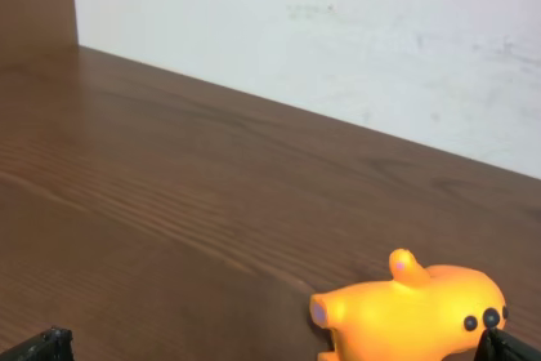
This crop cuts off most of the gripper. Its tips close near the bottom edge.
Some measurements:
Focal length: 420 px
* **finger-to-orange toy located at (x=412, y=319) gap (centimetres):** 17.7
